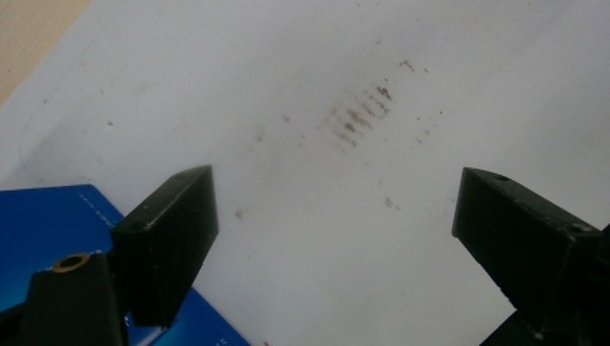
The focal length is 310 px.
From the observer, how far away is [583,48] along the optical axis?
11.20 inches

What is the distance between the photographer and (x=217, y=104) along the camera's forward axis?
0.30 metres

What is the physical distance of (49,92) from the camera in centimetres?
30.6

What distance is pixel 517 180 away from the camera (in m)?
0.29

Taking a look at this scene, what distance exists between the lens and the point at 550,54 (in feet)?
0.94

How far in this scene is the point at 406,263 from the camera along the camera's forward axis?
0.30 meters

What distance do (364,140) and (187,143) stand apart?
0.557 feet

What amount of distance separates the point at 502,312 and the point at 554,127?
18.1 centimetres

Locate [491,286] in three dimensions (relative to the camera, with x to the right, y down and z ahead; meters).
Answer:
(0.179, 0.108, 0.298)

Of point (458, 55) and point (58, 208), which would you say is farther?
point (458, 55)

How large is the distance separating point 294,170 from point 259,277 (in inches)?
4.31

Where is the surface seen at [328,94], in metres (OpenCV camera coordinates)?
(0.022, -0.074, 0.294)

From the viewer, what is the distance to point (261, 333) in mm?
308

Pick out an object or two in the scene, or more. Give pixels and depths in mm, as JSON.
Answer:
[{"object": "blue box", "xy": [43, 216], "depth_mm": 238}]

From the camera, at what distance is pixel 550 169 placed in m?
0.29

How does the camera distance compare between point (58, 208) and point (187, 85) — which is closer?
point (58, 208)

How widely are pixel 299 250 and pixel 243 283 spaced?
65 mm
